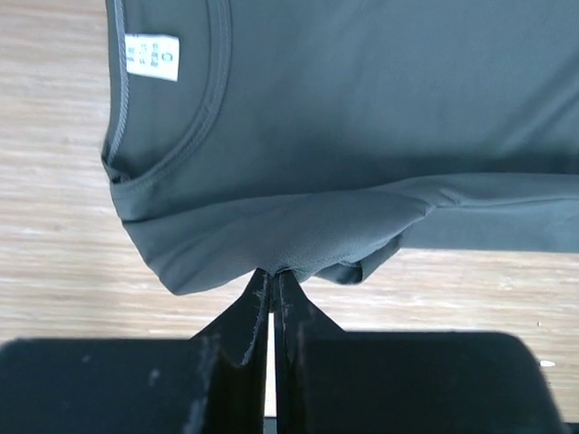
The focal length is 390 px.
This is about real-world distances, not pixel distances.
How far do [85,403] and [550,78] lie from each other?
30.8 centimetres

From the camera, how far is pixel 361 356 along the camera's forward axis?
0.033 metres

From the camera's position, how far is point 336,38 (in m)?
0.235

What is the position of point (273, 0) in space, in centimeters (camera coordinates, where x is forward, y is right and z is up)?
(22.4, -0.9, 12.4)

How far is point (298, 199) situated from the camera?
0.272 metres

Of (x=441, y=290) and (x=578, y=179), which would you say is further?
(x=441, y=290)

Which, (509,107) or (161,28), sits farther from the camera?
(509,107)

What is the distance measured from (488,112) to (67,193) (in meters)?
0.295

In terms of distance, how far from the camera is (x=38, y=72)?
235 millimetres

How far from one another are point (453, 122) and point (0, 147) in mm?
303

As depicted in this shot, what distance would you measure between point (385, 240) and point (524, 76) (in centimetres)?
13.7

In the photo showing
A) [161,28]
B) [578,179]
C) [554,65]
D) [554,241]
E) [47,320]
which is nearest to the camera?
[161,28]

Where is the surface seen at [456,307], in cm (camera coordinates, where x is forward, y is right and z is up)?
(34.8, 14.9, -8.1)

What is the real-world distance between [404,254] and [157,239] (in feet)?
0.630

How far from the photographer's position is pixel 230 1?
223 millimetres

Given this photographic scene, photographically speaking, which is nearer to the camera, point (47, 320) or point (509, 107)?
point (509, 107)

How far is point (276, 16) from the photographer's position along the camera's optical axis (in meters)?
0.228

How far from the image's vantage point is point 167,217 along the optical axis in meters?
0.278

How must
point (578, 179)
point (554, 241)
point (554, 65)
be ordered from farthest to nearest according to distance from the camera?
1. point (554, 241)
2. point (578, 179)
3. point (554, 65)

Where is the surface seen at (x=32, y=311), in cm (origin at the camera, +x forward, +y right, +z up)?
(32.5, -21.9, -8.1)

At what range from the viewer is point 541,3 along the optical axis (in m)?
0.232

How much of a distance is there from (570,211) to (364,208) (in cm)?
15.8

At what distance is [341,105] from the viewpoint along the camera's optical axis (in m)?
0.255
